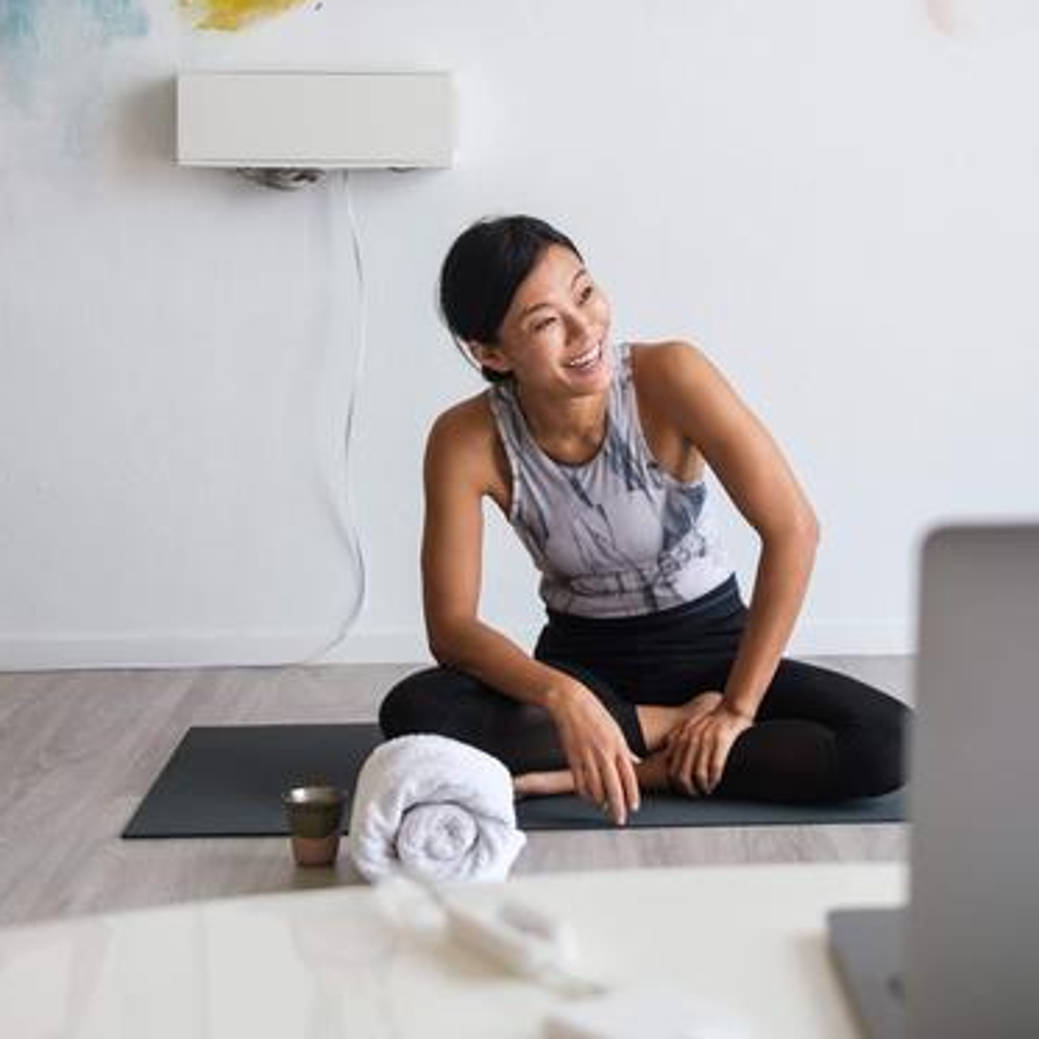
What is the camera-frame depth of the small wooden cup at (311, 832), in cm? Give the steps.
Opposite edges: (315, 784), (315, 870)
Physical span across the line of sight ~ 10.3 cm
Span in pixels = 870 - 784 = 86 px
Focal length ~ 2070 px
Depth = focal length * physical span / span in pixels = 2070 * 10.3 / 86 = 247.9 cm
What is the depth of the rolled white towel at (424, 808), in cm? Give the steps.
Opposite edges: (344, 839), (526, 839)
Physical span across the line of sight ~ 20.8 cm
Span in pixels = 526 - 344 = 182 px
Depth = focal length * physical span / span in pixels = 2070 * 20.8 / 182 = 236.6 cm
